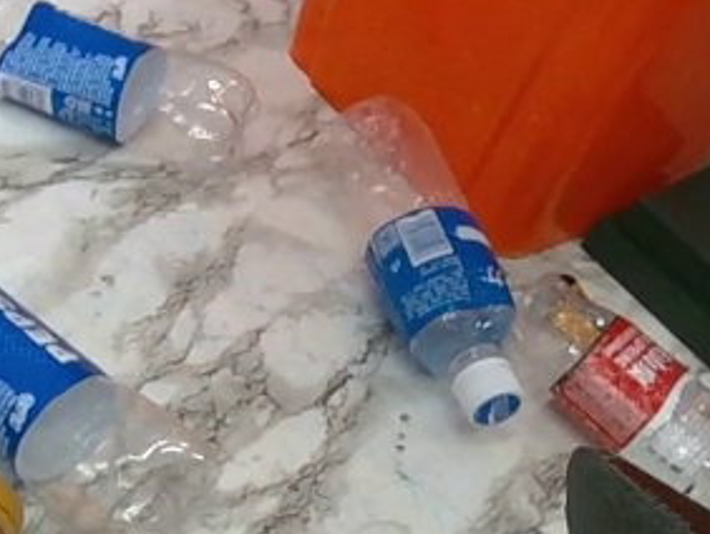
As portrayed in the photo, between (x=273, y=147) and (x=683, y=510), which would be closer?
(x=683, y=510)

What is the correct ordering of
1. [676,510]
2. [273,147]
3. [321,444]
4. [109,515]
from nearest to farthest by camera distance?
[676,510], [109,515], [321,444], [273,147]

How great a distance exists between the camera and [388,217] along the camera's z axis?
0.584 meters

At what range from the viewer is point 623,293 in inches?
25.21

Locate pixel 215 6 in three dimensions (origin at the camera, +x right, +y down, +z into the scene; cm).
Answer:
(-10.1, -18.6, 72.3)

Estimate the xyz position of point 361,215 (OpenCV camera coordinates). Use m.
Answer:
(0.003, -0.030, 0.597)

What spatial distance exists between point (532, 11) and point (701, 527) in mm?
461

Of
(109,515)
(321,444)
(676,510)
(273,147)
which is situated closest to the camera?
(676,510)

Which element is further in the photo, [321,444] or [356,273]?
[356,273]

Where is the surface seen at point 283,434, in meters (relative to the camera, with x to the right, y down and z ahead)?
(-0.035, 0.080, 0.467)

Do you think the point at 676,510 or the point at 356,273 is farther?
the point at 356,273

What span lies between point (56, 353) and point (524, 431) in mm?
255

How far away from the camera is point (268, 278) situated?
53.9 cm

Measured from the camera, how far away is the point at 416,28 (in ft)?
1.980

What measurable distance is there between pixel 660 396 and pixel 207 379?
0.226 metres

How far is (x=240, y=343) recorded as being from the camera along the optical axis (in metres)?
0.499

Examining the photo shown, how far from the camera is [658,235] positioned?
621mm

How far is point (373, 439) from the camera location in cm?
48.3

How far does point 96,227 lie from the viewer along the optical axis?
52.2 centimetres

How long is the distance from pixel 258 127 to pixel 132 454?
30.3 centimetres

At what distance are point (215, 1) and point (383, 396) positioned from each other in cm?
36.0

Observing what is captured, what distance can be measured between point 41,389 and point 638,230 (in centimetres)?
40.2

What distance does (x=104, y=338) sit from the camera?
0.472m
